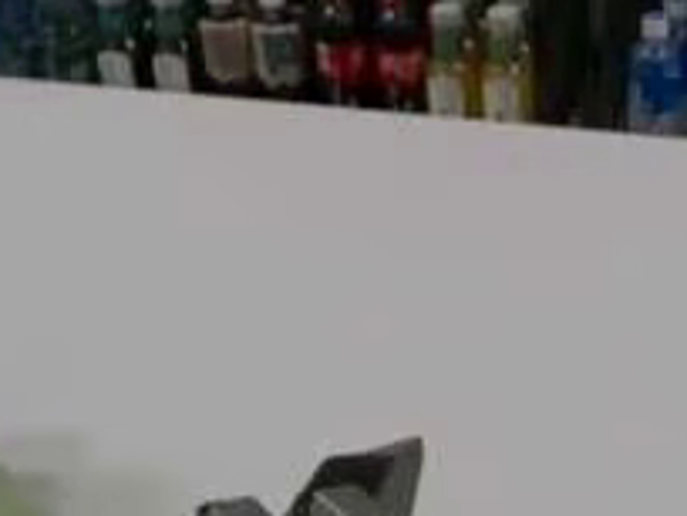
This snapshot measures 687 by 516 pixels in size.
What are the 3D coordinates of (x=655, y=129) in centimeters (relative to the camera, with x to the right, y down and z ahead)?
(37.1, -15.3, 129.1)

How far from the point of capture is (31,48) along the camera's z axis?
1.569m

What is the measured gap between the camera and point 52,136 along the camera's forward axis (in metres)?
0.625

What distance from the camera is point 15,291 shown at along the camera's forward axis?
0.506 metres

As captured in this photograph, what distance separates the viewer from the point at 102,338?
47.1cm

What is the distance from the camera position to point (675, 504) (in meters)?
0.356

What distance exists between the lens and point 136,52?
1.524 meters

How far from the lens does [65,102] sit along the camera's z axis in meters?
0.660

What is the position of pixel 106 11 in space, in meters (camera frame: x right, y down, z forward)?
(-0.284, -0.310, 1.503)

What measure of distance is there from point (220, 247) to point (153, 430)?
11.7cm

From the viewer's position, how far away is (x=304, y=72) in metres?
1.449

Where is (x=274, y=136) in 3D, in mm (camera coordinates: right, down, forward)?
(-32, -63, 603)

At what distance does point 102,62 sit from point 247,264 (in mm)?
1094

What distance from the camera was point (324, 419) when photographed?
0.415 meters
